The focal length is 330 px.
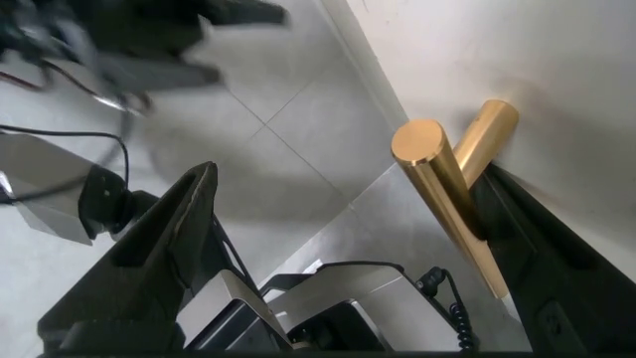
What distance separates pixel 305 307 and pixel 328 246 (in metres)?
0.330

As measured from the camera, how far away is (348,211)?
0.913 meters

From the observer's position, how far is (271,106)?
608 millimetres

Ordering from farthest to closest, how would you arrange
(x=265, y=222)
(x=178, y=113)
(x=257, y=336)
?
1. (x=265, y=222)
2. (x=178, y=113)
3. (x=257, y=336)

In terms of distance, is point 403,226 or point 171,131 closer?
point 171,131

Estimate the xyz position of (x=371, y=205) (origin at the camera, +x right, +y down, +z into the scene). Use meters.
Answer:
(0.143, 0.072, 0.907)

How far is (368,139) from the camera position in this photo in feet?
2.490

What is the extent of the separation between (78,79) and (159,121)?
12.4cm

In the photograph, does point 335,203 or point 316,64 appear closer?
point 316,64

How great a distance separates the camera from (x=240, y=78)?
1.803 ft

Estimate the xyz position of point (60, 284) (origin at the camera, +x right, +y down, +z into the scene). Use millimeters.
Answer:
(-528, 214, 656)

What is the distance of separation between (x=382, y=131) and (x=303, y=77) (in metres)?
0.253

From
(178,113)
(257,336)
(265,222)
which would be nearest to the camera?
(257,336)

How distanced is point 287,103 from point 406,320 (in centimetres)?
42.8

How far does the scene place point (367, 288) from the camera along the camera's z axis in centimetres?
55.0

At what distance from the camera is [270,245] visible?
88.8 centimetres

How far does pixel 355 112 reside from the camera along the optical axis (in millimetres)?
692

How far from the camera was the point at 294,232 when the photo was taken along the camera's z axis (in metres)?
0.886

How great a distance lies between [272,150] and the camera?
0.677 meters

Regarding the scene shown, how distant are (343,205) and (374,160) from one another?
0.513 ft

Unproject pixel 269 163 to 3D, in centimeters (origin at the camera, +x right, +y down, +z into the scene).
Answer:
(-10.6, -3.4, 69.7)

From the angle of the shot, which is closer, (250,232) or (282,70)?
(282,70)

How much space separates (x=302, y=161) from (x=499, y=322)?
1.687ft
